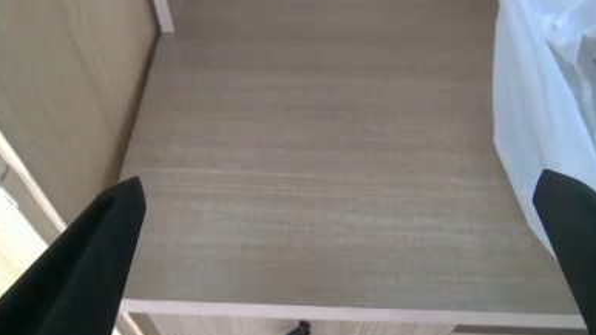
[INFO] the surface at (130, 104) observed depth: 0.514 metres
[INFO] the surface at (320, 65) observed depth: 0.554 metres
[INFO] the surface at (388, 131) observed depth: 0.499 metres
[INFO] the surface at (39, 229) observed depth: 0.368 metres
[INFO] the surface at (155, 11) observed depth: 0.569 metres
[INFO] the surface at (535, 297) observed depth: 0.395 metres
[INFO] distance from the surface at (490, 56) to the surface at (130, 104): 0.387 metres
